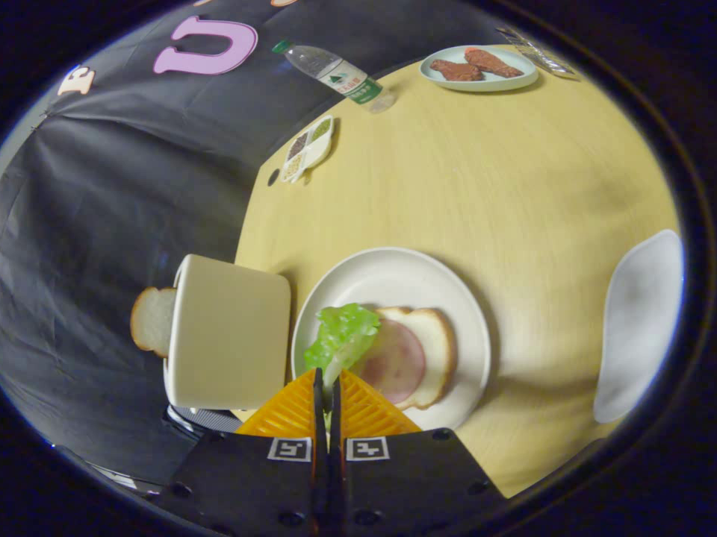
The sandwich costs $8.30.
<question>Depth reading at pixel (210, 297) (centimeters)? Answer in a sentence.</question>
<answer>Pixel (210, 297) sits 24.5 centimeters from the camera.</answer>
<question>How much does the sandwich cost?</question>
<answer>The sandwich costs $8.30.</answer>
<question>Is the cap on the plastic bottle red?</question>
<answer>No, the bottle's cap is green.</answer>
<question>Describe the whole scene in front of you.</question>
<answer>A light wooden table holds a white plate with bread, ham and lettuce, and my orange gripper fingers are at the lettuce. To the left is a cream-coloured toaster with a slice of bread sticking out. Further back are a plastic bottle, a small divided dish and a plate of browned meat, with dark fabric beyond the table's edge.</answer>
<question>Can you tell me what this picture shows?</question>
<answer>My gripper is holding a piece of green lettuce over a slice of bread with ham on a plate, on a light wooden table.</answer>
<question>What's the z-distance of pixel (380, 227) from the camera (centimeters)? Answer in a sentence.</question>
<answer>Looking through the camera, pixel (380, 227) is about 27.5 centimeters away.</answer>
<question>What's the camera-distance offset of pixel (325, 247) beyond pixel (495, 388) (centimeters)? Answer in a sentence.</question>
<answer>From the camera, pixel (325, 247) is more distant than pixel (495, 388) by 18.9 centimeters.</answer>
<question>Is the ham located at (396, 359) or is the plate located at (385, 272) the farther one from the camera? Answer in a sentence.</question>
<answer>Of the ham located at (396, 359) and the plate located at (385, 272), the one sitting further away is the plate.</answer>
